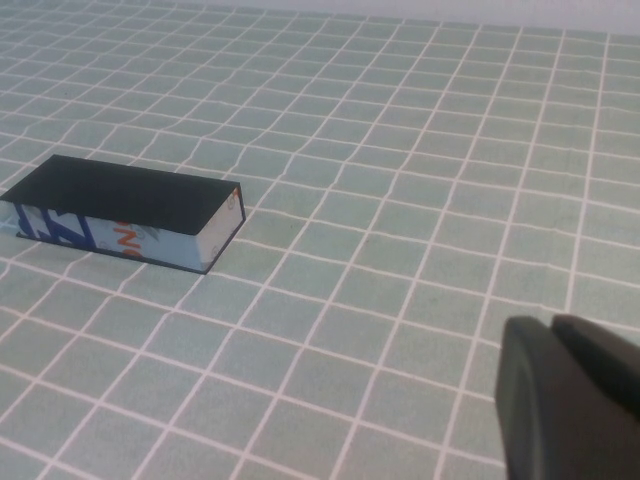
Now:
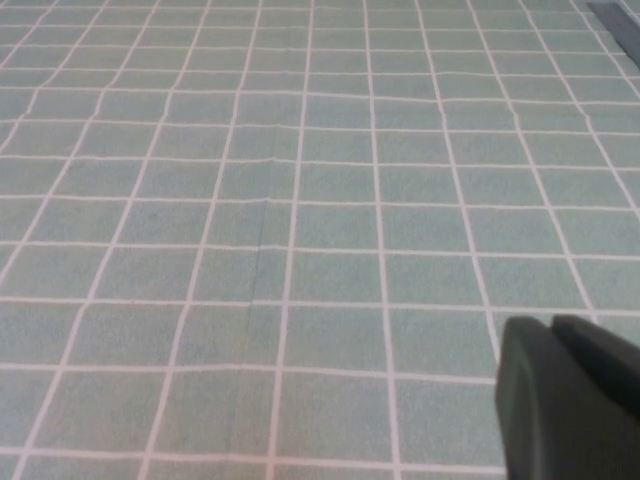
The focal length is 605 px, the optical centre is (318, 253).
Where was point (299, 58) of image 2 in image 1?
[581, 160]
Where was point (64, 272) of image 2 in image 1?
[360, 336]
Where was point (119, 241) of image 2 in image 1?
[404, 318]
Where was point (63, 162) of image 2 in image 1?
[362, 234]
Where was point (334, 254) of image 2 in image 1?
hidden
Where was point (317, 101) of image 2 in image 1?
[597, 210]
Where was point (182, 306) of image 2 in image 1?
[456, 393]
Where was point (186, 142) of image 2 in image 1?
[466, 233]
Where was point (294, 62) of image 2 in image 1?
[576, 164]
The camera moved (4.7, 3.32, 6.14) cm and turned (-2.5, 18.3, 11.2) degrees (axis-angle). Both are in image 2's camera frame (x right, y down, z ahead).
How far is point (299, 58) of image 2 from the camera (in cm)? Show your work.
Match in image 1: (581, 160)
Lens distortion: small
Corrected for the turn = (581, 160) rotated by (2.5, -18.3, -11.2) degrees = (352, 113)
Shift in y = 113 - 58 = 55 px
Pixels from centre = 113 - 253 = -140 px
Depth = (focal length × move down - pixels from centre × move ahead) / shift = (605 × 3.32 - (-140) × 6.14) / 55 = (2008.6 - (-859.6)) / 55 = 2868.2 / 55 = 52.1 cm
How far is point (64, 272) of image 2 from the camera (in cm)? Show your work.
Match in image 1: (360, 336)
Lens distortion: small
Corrected for the turn = (360, 336) rotated by (2.5, -18.3, -11.2) degrees = (178, 320)
Shift in x = 178 - 64 = 114 px
Pixels from centre = 178 - 318 = -140 px
Depth = (focal length × move right - pixels from centre × move ahead) / shift = (605 × 4.7 - (-140) × 6.14) / 114 = (2843.5 - (-859.6)) / 114 = 3703.1 / 114 = 32.5 cm
